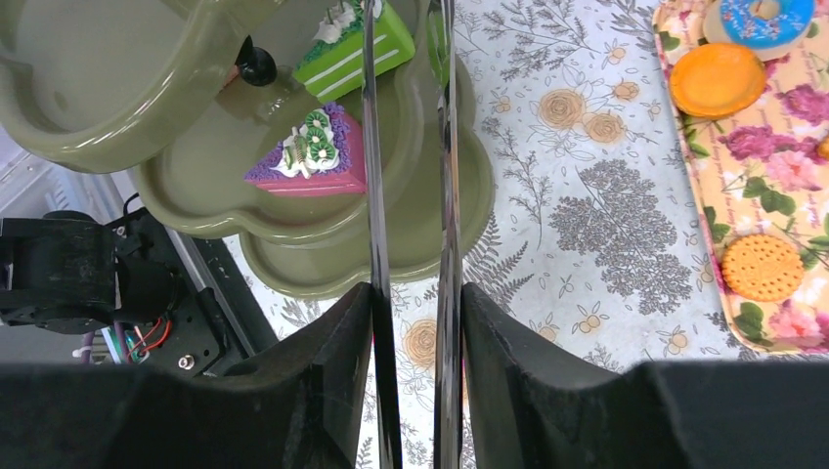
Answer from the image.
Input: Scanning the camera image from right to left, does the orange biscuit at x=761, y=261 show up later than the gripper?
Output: No
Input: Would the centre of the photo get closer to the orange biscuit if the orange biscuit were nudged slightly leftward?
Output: Yes
